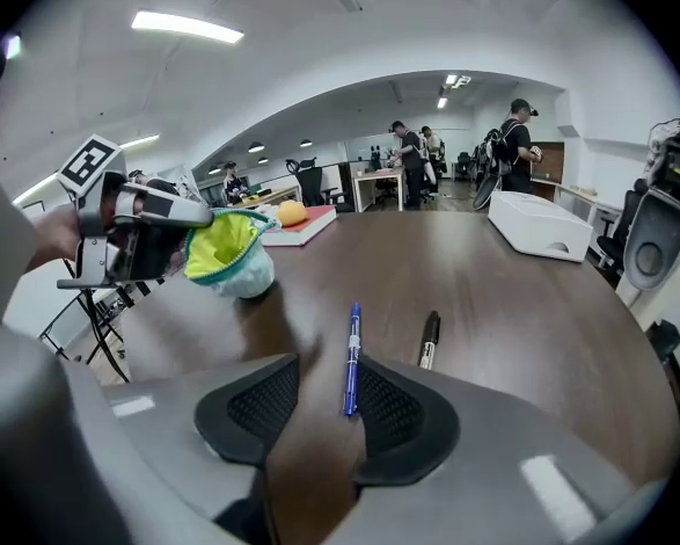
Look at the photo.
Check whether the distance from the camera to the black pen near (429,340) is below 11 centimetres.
Nope
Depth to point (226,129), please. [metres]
Approximately 2.689 metres.
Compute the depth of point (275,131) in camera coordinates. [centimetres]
It's roughly 383.9 centimetres from the lens.
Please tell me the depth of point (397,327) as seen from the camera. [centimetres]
It's roughly 20.8 centimetres from the lens.
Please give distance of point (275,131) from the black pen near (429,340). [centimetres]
It comes to 570.6 centimetres.
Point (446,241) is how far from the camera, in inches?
14.7 inches from the camera.
